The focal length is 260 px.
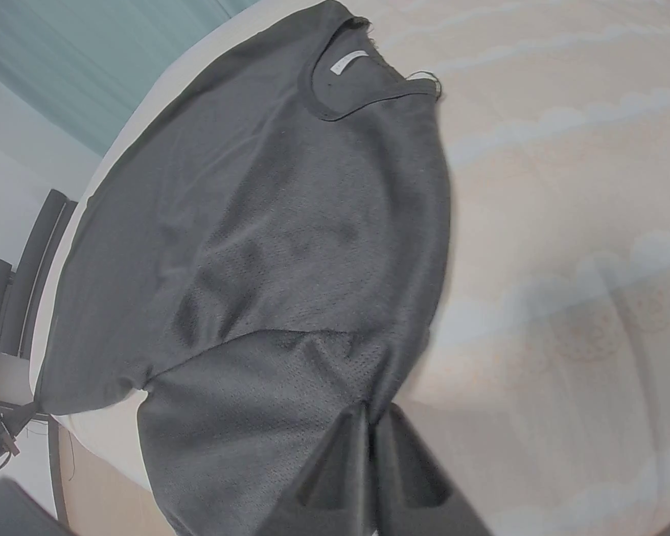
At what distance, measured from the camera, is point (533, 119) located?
3.85 inches

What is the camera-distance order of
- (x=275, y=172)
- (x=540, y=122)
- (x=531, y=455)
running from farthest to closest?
1. (x=275, y=172)
2. (x=540, y=122)
3. (x=531, y=455)

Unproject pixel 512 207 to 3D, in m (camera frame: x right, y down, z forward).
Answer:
(0.070, -0.025, 0.090)

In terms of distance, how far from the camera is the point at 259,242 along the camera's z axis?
142 mm

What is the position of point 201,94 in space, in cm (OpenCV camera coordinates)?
(-20.0, -24.8, 32.5)

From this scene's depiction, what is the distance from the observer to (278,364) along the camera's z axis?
113mm

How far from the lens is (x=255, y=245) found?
0.468 ft

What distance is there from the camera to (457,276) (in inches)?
3.60

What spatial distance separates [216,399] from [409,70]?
0.234m

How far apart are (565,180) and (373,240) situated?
0.087m

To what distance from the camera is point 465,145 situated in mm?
110

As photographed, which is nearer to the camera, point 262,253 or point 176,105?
point 262,253

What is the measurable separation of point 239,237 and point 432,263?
0.353 ft

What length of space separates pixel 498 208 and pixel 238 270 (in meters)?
0.131

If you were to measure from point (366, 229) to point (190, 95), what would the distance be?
398 mm

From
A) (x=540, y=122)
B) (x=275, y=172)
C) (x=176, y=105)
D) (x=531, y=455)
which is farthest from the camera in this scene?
(x=176, y=105)

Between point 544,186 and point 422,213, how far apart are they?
54 millimetres

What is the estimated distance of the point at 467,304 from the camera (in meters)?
0.086

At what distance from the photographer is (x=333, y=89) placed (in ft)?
0.582

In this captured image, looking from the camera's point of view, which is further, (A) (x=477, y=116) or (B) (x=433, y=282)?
(A) (x=477, y=116)

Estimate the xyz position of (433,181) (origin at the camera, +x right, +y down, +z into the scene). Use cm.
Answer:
(4.1, -3.7, 10.4)

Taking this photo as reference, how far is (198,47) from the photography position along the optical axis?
30.60 inches

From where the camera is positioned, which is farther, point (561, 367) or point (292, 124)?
point (292, 124)
